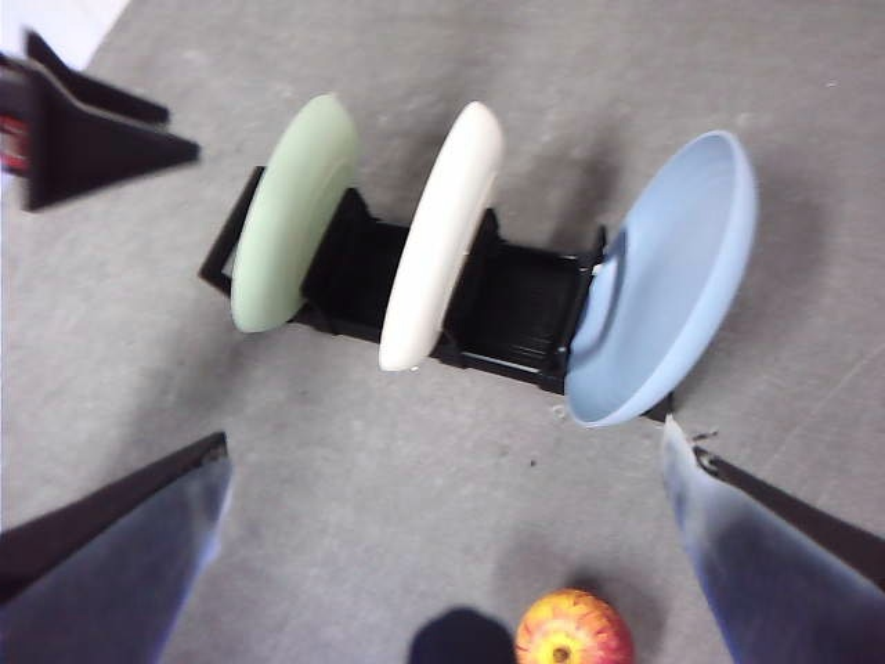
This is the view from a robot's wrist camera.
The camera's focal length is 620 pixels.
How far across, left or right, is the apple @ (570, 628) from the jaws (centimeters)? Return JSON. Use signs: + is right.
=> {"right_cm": 6.8}
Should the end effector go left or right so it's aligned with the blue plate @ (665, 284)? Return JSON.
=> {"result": "right"}
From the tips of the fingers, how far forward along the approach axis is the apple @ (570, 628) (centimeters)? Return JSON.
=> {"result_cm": 16.1}
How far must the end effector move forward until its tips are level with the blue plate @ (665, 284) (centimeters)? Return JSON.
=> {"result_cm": 27.6}
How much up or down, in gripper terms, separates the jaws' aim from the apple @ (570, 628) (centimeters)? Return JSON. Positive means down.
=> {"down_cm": 22.2}
